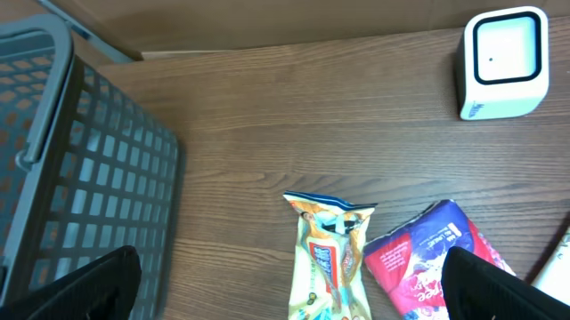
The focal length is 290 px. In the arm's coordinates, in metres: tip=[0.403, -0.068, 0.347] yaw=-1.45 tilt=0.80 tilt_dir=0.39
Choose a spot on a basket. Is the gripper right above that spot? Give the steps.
Basket: at (92, 156)
Where the gripper would land: (343, 256)
Gap right in the picture ≈ -0.272 m
Gap up in the picture ≈ 0.106 m
Picture right, in the arm's axes = (cos(yaw), sin(yaw)) = (cos(-1.45), sin(-1.45)) = (0.121, -0.993)
Picture up, in the arm's axes = (-sin(yaw), cos(yaw)) = (0.993, 0.121)
Move = gap right * picture right + gap up * picture up = -0.272 * (0.121, -0.993) + 0.106 * (0.993, 0.121) = (0.072, 0.283) m
Goal = tip + move = (0.403, -0.068) + (0.072, 0.283) = (0.475, 0.215) m
Distance to move = sqrt(0.072^2 + 0.283^2) = 0.292 m
Lined up (within 0.02 m)? 0.292 >= 0.02, so no
